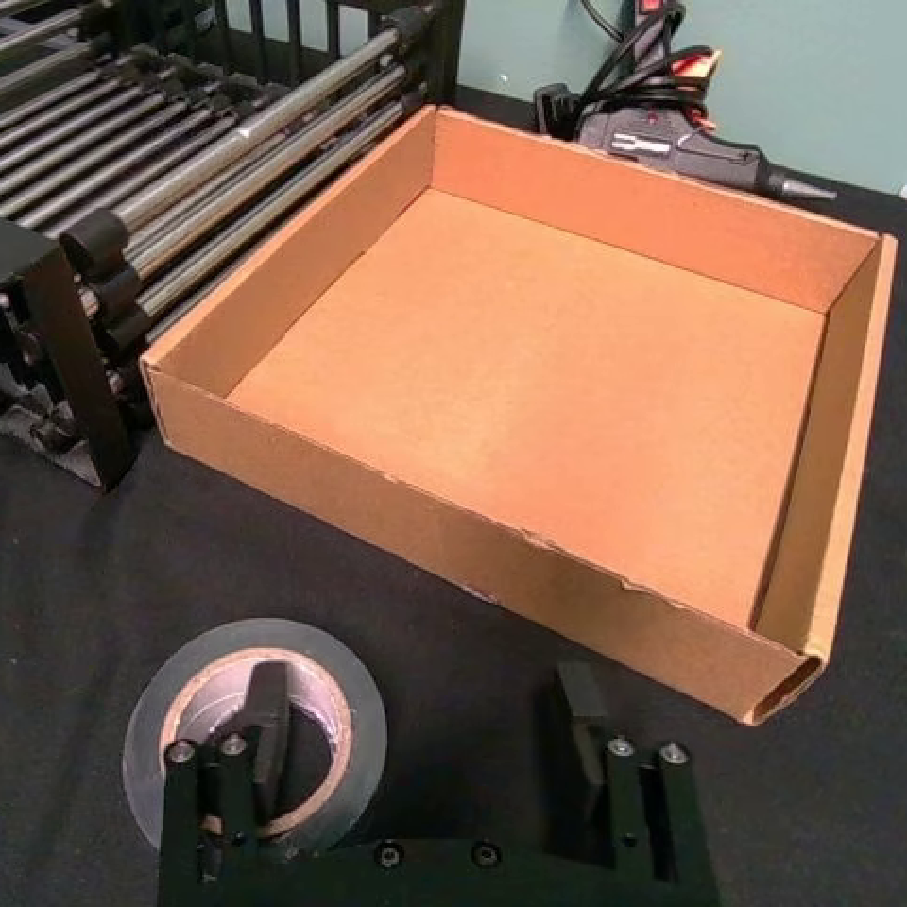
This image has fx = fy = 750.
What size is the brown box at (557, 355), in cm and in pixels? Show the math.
Real size ≈ 20.1 cm
Edge pixels: (286, 226), (857, 499)
Size in pixels = sqrt((857 - 286)^2 + (499 - 226)^2) = 633 px
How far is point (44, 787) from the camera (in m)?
0.182
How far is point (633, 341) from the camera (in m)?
0.295
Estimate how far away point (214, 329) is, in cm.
24.4
